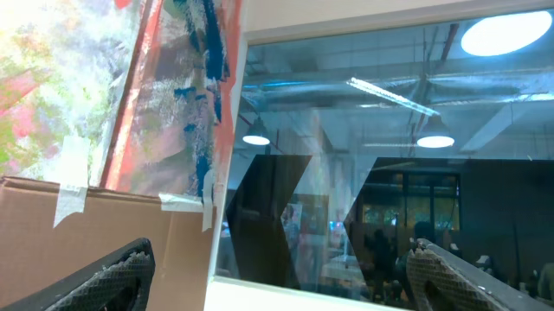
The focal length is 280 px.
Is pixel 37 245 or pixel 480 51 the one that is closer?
pixel 37 245

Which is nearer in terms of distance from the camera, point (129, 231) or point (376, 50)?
point (129, 231)

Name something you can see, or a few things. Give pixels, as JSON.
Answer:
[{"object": "window", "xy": [390, 130]}]

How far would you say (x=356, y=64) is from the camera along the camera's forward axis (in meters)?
0.971

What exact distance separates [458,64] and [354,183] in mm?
488

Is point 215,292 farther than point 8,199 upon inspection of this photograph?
Yes

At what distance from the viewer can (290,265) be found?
2.887 ft

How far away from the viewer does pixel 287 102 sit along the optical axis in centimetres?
103.0

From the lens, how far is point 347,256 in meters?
0.832

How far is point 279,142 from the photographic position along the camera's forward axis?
39.46 inches

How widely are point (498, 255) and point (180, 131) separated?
2.978 ft

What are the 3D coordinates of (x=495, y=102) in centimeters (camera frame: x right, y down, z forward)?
(62.5, -15.4, 80.3)

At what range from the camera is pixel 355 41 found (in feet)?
3.247

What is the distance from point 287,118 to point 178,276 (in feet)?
2.007

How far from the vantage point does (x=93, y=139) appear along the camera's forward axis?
1.813 feet

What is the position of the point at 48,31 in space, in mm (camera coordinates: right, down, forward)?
(-394, -213, 476)

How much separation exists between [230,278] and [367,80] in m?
0.806

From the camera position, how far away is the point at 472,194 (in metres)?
0.766
